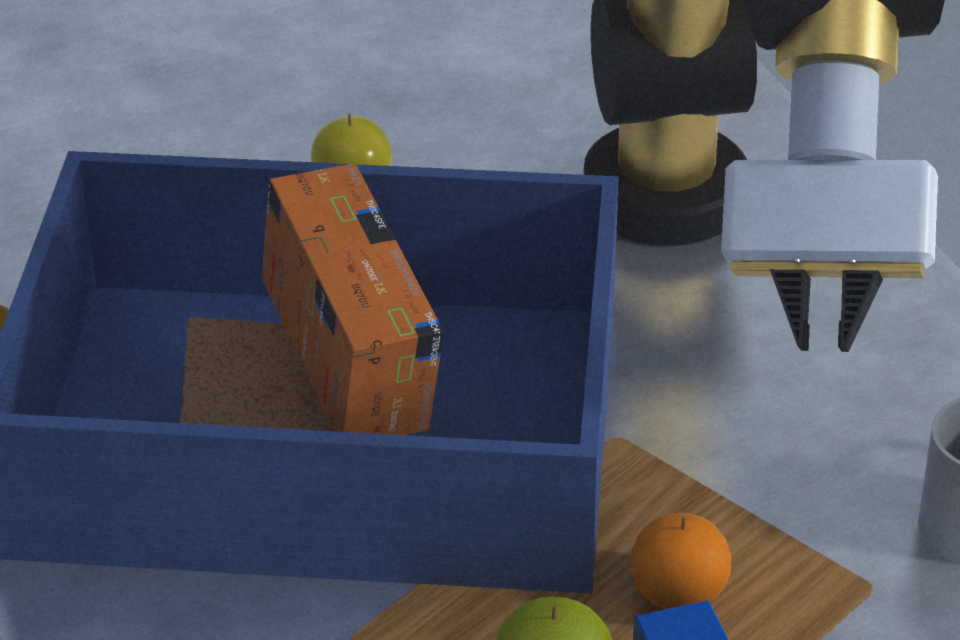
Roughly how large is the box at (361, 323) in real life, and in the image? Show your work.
Actual size ~ 18.8 cm
Edges: (291, 175), (412, 432)
Size in the image = sqrt((412 - 291)**2 + (432 - 175)**2) = 284 px
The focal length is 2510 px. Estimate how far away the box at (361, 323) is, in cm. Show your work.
Depth = focal length * actual size / size in the image = 2510 * 18.8 / 284 = 166.2 cm
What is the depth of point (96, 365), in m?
1.817
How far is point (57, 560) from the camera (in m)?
1.663
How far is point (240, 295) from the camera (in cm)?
187.9
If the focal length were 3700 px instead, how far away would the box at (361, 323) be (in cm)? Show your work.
Depth = focal length * actual size / size in the image = 3700 * 18.8 / 284 = 244.9 cm
